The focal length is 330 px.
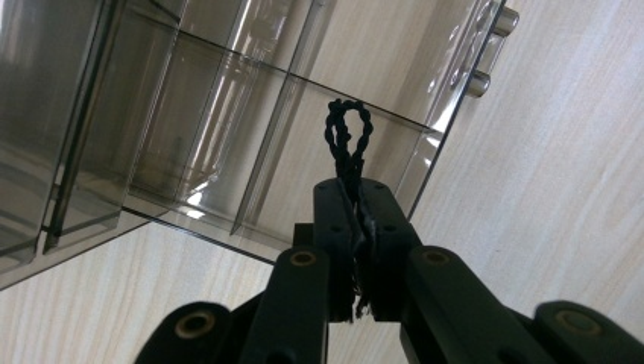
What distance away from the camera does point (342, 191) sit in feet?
0.322

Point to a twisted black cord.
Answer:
[347,140]

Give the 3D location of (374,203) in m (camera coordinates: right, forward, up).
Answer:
(0.015, 0.091, -0.006)

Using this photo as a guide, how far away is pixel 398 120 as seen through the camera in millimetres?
152

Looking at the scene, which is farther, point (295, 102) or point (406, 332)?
point (295, 102)

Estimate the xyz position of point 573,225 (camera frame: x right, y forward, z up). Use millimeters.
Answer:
(121, 156, -21)

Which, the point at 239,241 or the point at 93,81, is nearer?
the point at 93,81

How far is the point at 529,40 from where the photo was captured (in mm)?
144

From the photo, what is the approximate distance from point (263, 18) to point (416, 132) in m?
0.087

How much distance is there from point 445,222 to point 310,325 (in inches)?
4.82

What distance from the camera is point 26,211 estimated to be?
8.5cm

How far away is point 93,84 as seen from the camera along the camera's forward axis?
0.293 feet

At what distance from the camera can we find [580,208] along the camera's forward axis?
15.4 cm

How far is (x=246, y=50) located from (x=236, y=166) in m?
0.054

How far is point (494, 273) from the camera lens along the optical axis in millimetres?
161

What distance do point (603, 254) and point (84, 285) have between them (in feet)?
0.861

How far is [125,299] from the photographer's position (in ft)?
0.565

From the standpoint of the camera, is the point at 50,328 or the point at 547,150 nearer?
the point at 547,150
